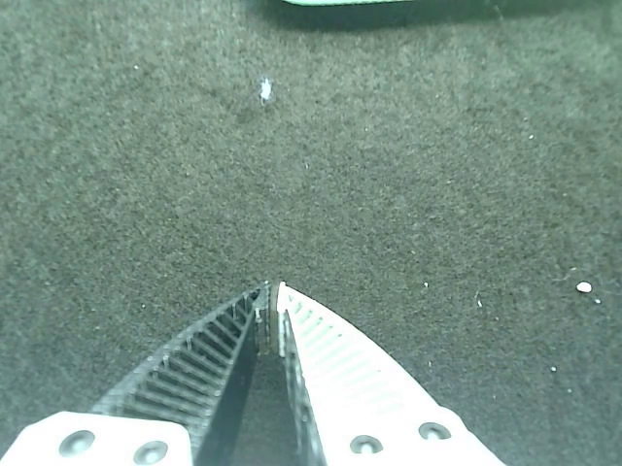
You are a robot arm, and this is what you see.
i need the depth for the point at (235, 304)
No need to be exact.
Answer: 116 millimeters
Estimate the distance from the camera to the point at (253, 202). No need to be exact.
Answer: 132 millimeters
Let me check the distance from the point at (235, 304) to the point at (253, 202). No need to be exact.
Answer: 32 millimeters
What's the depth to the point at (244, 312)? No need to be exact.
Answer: 115 millimeters
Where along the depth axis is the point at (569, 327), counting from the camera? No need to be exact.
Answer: 129 millimeters
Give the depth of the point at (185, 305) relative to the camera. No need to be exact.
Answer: 131 millimeters
